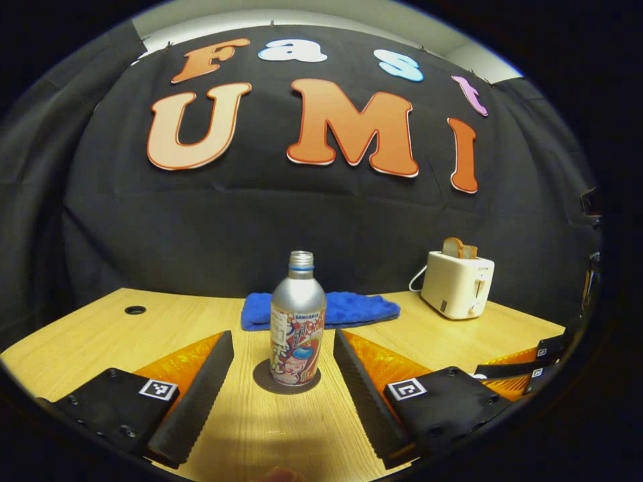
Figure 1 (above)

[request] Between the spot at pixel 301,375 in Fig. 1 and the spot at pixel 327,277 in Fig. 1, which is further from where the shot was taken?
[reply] spot at pixel 327,277 in Fig. 1
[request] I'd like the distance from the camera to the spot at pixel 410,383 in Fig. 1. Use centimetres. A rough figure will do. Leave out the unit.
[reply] 7
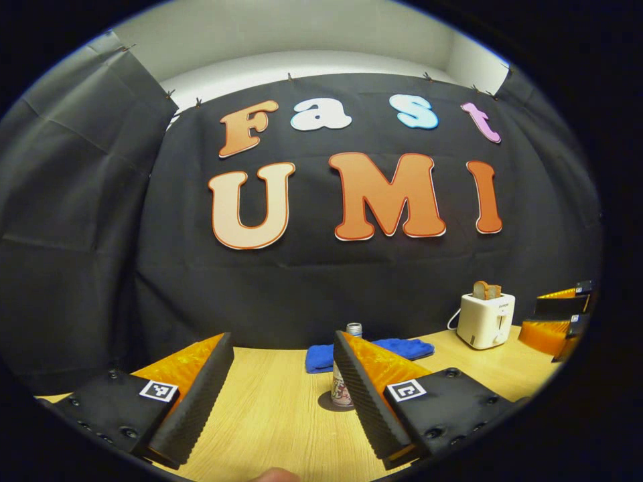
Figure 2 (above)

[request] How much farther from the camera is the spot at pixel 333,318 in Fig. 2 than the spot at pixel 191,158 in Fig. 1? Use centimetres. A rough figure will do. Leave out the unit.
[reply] 18
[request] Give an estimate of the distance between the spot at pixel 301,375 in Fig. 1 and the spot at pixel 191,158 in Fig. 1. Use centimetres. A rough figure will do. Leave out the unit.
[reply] 52
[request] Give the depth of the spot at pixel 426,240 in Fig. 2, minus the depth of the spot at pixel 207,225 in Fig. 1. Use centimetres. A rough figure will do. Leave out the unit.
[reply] 17
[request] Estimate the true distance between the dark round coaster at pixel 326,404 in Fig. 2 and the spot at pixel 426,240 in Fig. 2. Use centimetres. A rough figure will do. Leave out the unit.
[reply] 54
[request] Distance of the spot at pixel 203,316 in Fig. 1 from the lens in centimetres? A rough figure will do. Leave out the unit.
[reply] 36
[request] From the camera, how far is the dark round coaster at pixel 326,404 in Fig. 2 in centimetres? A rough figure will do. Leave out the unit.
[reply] 29
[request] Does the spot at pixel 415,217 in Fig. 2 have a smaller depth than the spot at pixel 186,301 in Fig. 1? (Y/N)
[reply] N
